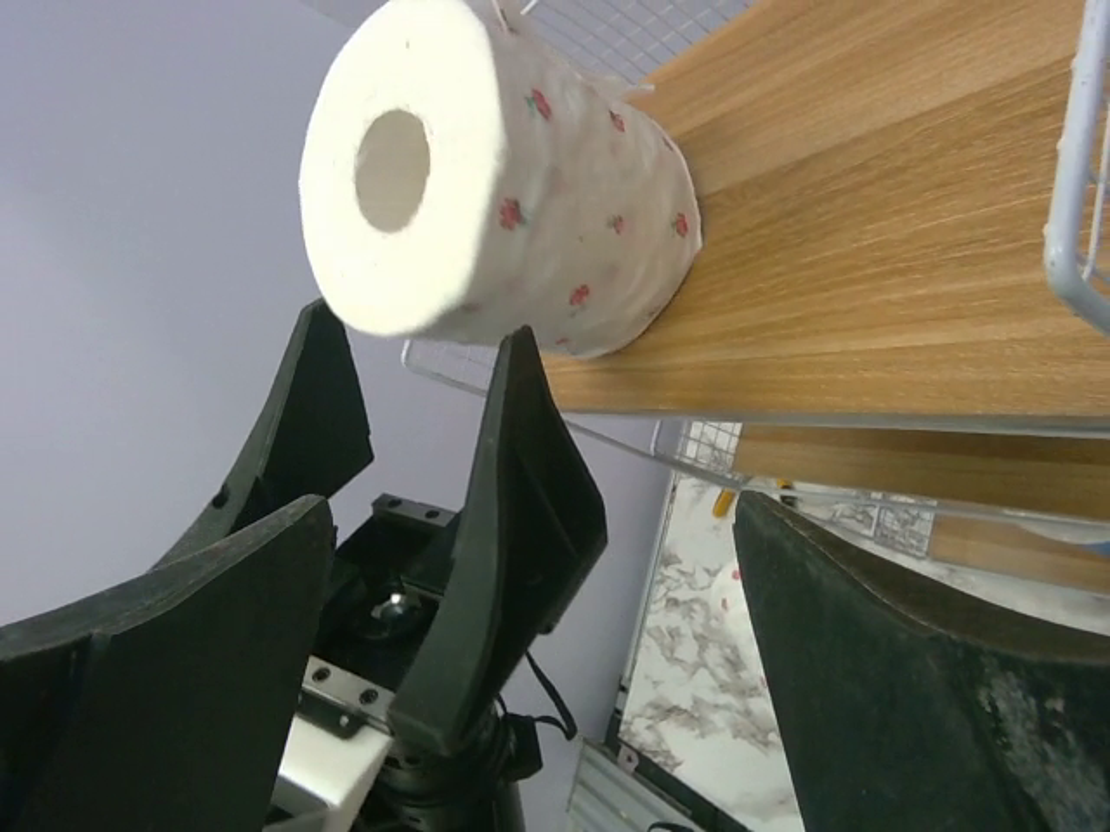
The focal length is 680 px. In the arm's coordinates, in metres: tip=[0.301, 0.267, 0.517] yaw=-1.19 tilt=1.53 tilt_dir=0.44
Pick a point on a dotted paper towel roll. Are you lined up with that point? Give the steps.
Dotted paper towel roll: at (488, 198)
Going straight down, the gripper lands at: (797, 591)
Error right in the picture ≈ 0.007 m, after correcting for the viewing angle (in raw pixels, the point is left of the landing spot)
Error up in the picture ≈ 0.089 m
Picture right, in the arm's axes = (cos(yaw), sin(yaw)) = (cos(-1.19), sin(-1.19)) = (0.372, -0.928)
Picture up, in the arm's axes = (-sin(yaw), cos(yaw)) = (0.928, 0.372)
Move = error right × picture right + error up × picture up = 0.007 × (0.372, -0.928) + 0.089 × (0.928, 0.372) = (0.085, 0.027) m
Goal = tip + move = (0.301, 0.267) + (0.085, 0.027) = (0.386, 0.294) m
Length of the move = √(0.085² + 0.027²) = 0.089 m
Lined up (within 0.02 m)? 0.089 ≥ 0.02, so no
